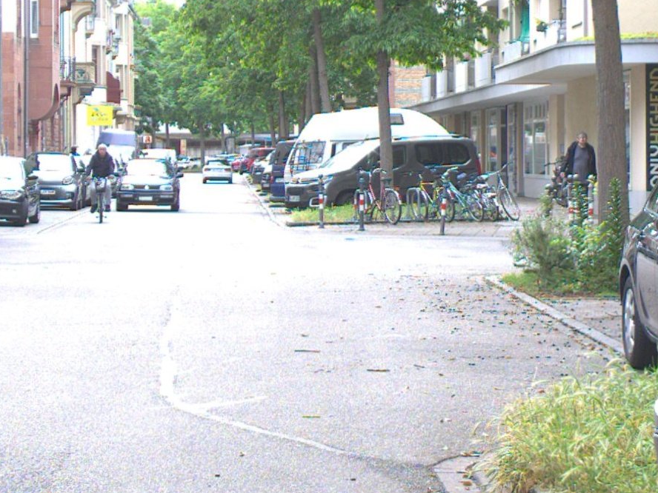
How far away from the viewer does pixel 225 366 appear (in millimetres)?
17214

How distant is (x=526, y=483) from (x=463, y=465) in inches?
52.5

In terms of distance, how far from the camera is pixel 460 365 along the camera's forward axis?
17146mm

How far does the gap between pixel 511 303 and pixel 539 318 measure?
222 cm

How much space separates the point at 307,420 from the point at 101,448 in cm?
158

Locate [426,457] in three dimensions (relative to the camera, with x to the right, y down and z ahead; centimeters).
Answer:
(47, 100, 1224)

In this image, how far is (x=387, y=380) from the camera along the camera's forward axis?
1609cm

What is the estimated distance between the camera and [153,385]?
16079 mm

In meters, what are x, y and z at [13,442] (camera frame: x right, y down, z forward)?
(-1.61, 1.00, 13.00)

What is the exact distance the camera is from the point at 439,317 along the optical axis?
21.9 meters

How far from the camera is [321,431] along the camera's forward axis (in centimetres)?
1331

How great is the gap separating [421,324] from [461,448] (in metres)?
8.30

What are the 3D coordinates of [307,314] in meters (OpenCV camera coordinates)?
(-0.19, 0.59, 21.98)

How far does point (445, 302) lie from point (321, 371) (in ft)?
24.6

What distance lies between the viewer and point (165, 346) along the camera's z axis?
19103mm

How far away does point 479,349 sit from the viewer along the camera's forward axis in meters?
18.6

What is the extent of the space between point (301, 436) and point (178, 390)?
2.55m

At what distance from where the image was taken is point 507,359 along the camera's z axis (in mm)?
17793
